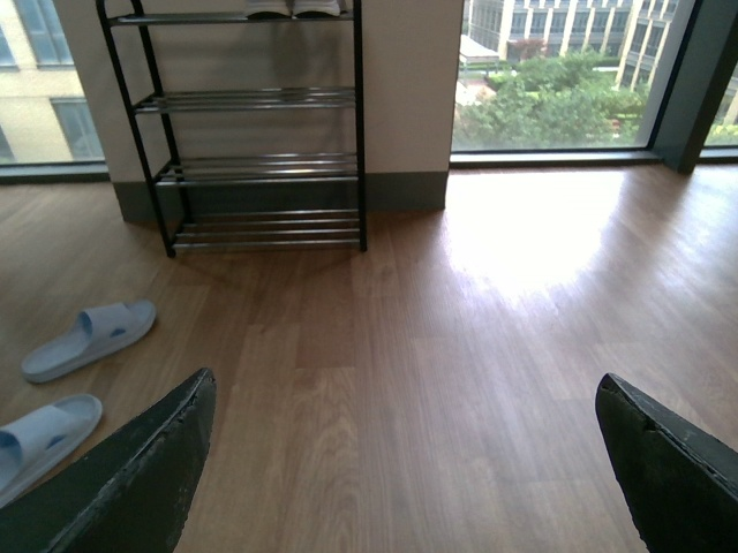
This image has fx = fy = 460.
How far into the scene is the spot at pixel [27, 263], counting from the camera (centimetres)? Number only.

113.5

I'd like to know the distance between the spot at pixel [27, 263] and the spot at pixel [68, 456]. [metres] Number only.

0.690

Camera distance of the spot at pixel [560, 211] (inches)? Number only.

55.4

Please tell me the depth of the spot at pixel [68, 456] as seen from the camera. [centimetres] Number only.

67.2

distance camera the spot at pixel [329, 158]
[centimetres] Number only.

124.4

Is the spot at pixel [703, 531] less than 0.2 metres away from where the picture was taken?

Yes.

